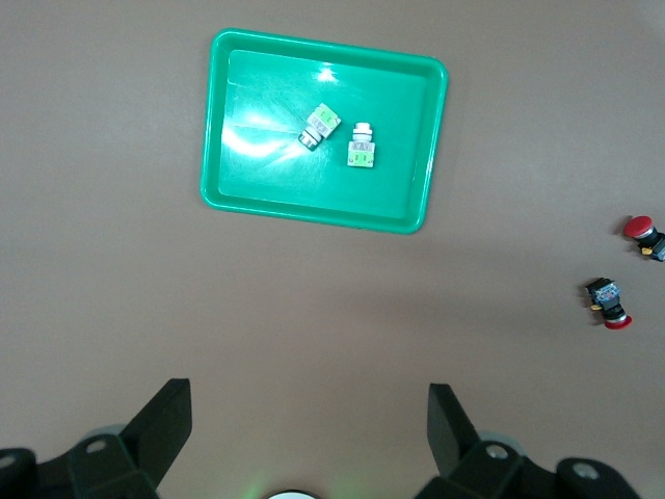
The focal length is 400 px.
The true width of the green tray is 13.4 inches.
